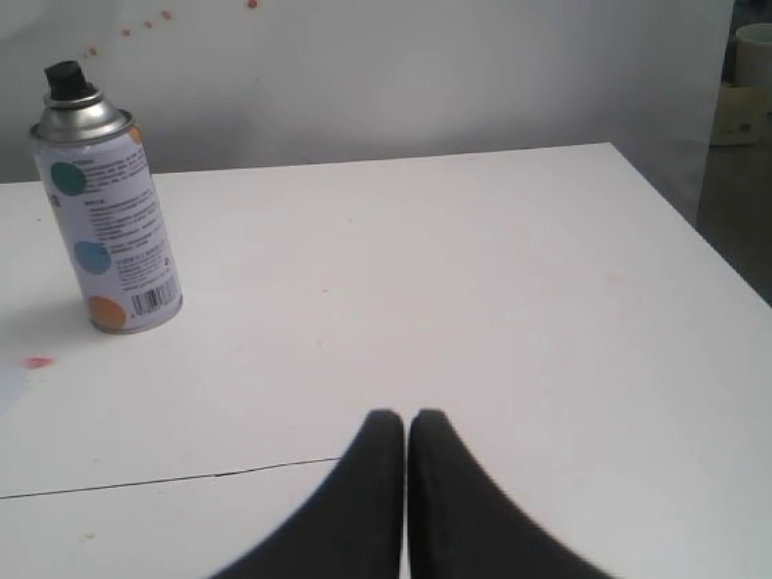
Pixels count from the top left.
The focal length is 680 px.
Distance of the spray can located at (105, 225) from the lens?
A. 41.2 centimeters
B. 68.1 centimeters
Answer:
A.
